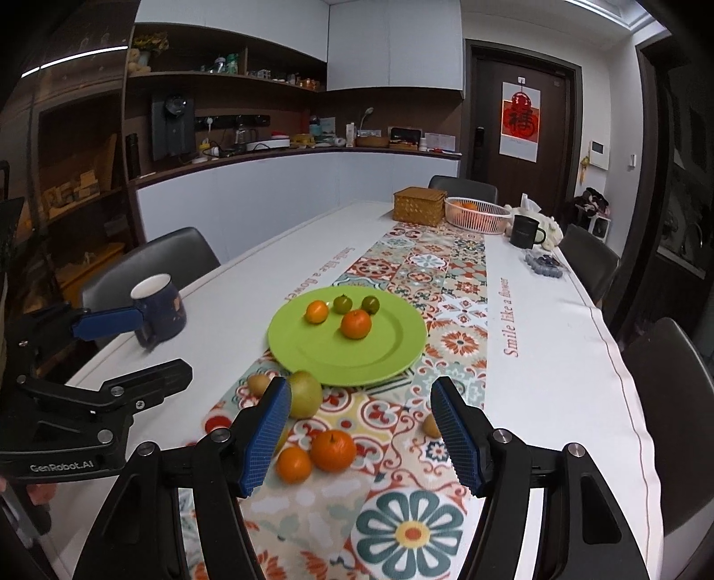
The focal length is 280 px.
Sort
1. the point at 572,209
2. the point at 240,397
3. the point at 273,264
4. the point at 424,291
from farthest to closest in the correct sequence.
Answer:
the point at 572,209, the point at 273,264, the point at 424,291, the point at 240,397

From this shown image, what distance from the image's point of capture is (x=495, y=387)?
0.31 metres

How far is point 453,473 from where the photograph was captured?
219mm

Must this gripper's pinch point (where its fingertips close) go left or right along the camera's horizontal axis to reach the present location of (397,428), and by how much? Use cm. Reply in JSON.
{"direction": "right", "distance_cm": 3.7}

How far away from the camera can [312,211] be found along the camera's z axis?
5.754 feet

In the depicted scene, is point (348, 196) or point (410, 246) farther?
point (348, 196)

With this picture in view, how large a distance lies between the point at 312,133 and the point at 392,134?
725 mm

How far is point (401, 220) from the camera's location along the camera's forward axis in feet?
2.98

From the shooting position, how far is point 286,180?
4.702 ft

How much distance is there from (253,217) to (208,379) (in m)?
1.18

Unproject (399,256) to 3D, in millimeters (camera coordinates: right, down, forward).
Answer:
(91, -120, 642)

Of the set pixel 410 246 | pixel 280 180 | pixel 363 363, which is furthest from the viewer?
pixel 280 180

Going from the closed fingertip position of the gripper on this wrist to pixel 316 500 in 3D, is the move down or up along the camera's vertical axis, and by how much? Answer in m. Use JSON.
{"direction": "down", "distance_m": 0.134}

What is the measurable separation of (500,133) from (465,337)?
86.44 inches

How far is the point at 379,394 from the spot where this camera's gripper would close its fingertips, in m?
0.19

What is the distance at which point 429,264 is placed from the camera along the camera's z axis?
612 millimetres

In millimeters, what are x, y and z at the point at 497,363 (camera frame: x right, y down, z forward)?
(189, 78, 345)

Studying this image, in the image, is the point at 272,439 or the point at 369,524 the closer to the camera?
the point at 272,439

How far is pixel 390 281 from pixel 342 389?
0.913 ft

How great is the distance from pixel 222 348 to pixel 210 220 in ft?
3.06

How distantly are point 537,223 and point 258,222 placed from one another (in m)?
1.27

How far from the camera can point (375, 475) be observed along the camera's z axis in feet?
0.73

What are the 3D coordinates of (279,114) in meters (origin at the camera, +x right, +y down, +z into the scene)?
(-0.632, -1.490, 1.685)

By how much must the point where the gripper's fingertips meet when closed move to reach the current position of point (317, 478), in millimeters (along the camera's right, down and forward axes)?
(-42, 121, 87)

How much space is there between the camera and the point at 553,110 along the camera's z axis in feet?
4.55

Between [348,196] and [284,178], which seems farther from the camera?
[348,196]

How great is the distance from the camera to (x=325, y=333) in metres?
0.39
